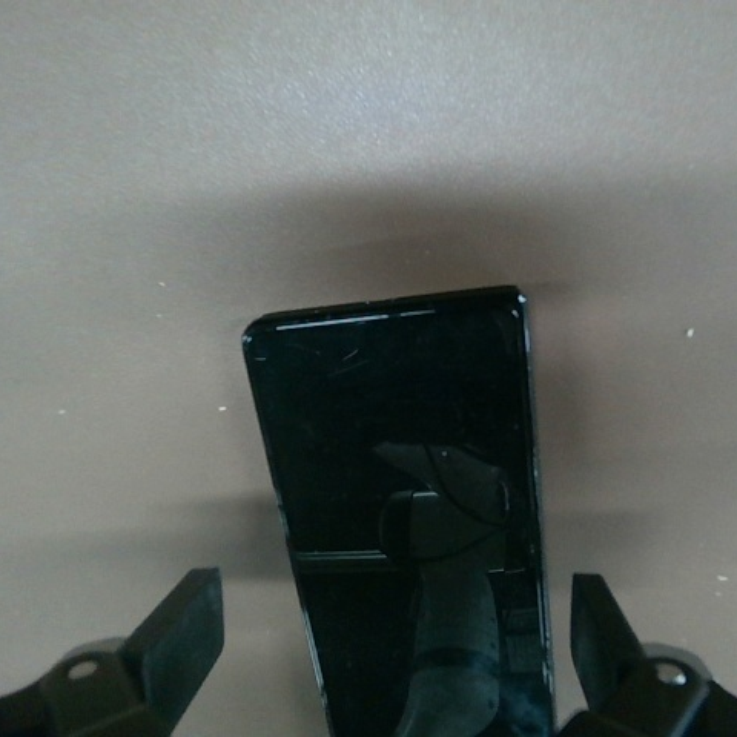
Depth estimate for the phone @ <401, 521>, please.
Answer:
15.4 centimetres
